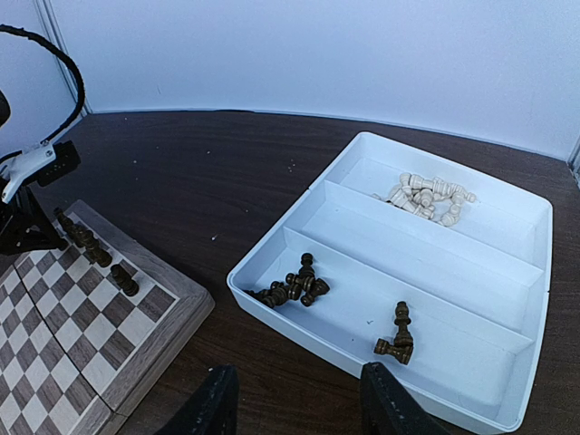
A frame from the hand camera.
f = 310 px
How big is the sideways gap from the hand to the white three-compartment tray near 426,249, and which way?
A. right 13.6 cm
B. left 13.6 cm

A

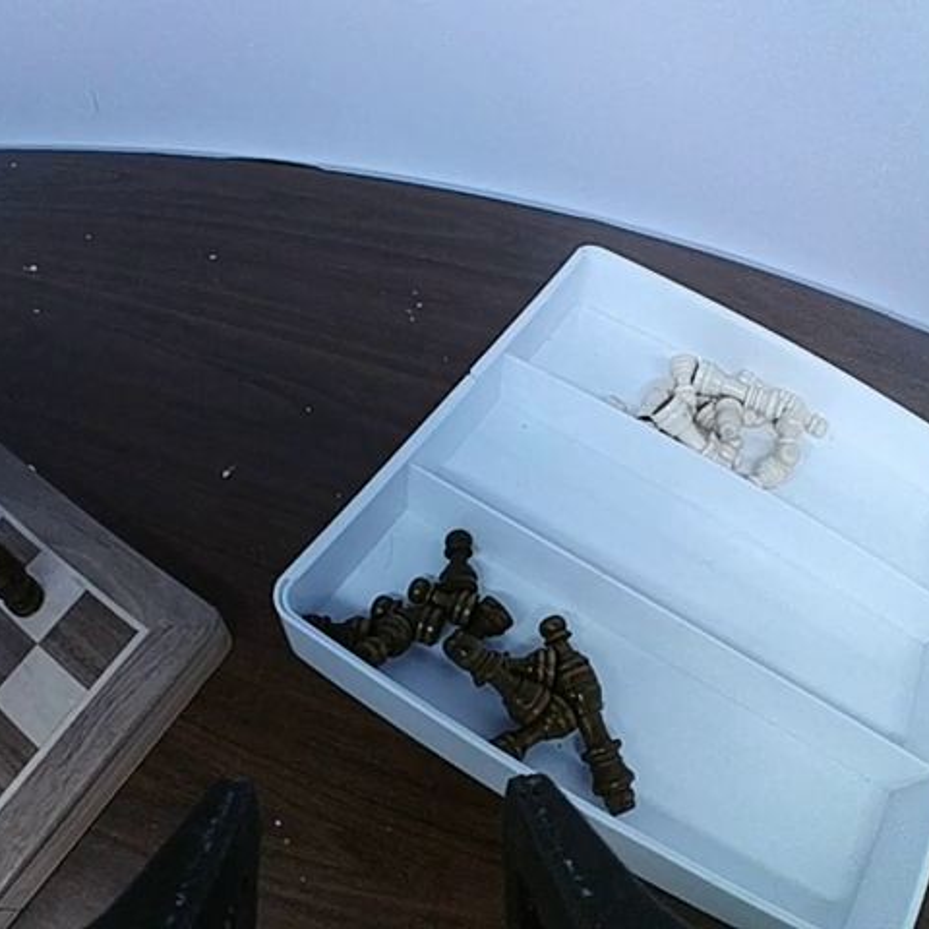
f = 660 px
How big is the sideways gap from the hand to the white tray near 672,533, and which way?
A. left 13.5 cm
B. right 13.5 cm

B

